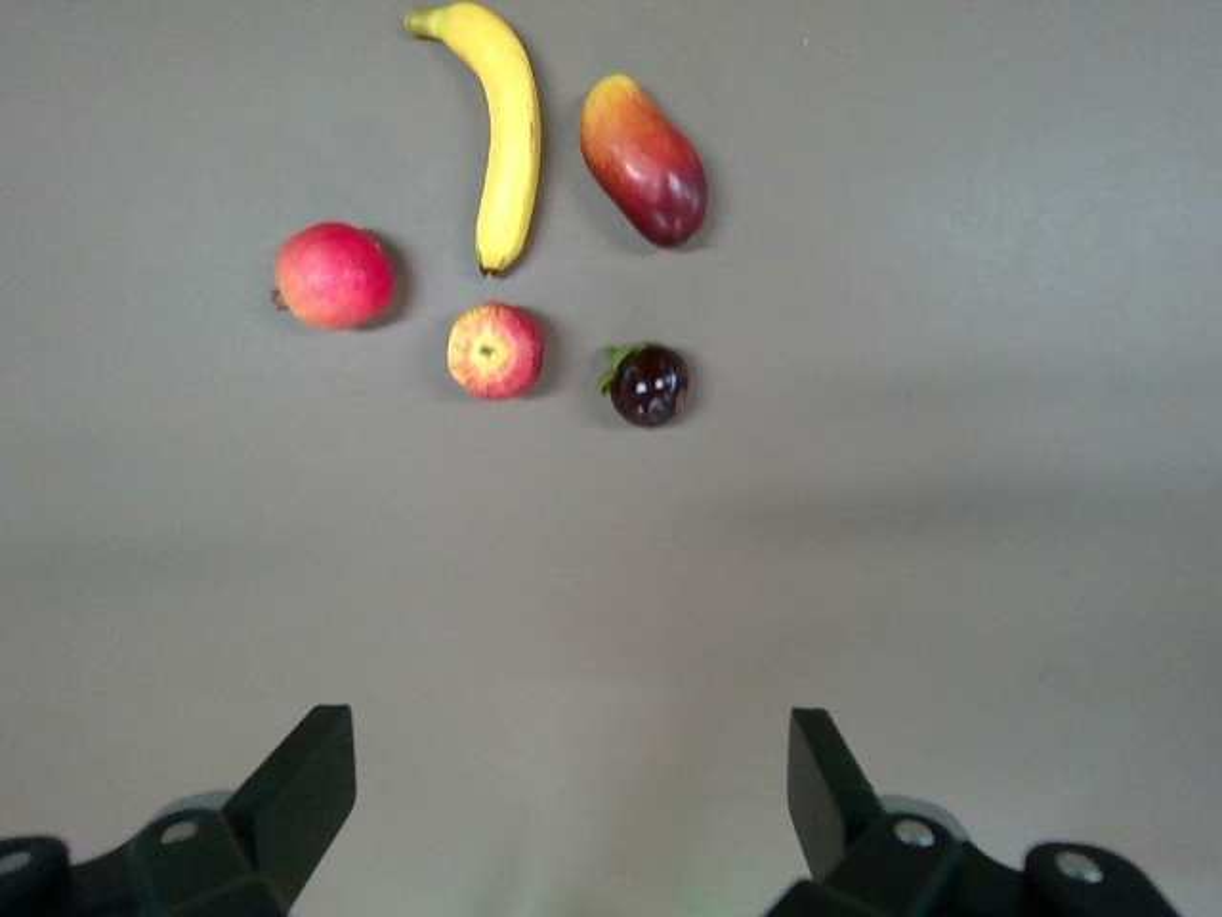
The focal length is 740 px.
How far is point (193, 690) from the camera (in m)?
0.653
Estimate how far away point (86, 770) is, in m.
0.675
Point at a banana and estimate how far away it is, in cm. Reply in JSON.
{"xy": [506, 134], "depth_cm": 51.0}
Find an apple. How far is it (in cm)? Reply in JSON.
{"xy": [495, 352], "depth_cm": 51.6}
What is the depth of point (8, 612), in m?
0.644
